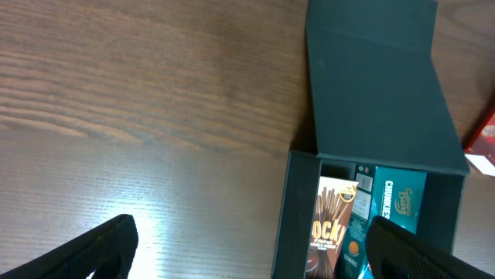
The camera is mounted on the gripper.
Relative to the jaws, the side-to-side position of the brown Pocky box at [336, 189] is 4.3 inches to the right.
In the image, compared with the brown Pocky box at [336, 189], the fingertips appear lower.
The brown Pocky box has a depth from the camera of 12.4 inches.
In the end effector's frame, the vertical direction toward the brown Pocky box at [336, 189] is down.
